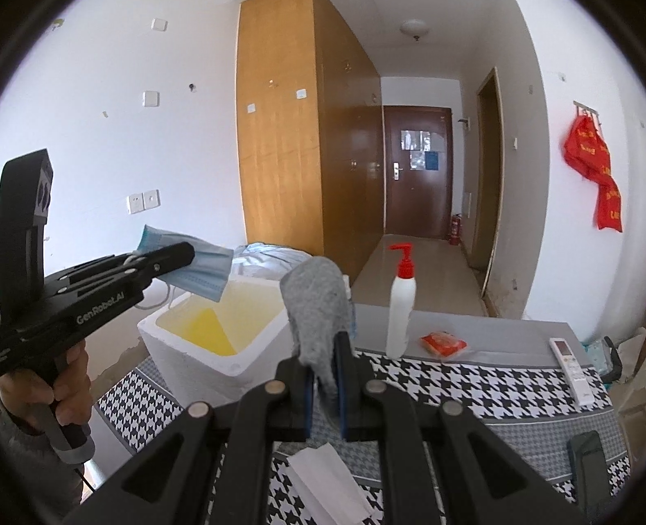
is the grey fuzzy cloth at (317, 302) behind the spot at (205, 115) depth-wise
Options: Yes | No
No
Distance, the mask at (197, 269) to the spot at (368, 216)?
Options: 39 cm | 139 cm | 74 cm | 262 cm
262 cm
The red packet at (444, 343) and the white tissue at (328, 486): which of them is farther from the lens?
Options: the red packet | the white tissue
the red packet
What's the straight distance from the grey fuzzy cloth at (317, 302) over to the red packet at (444, 343)?
Options: 38 cm | 67 cm
38 cm
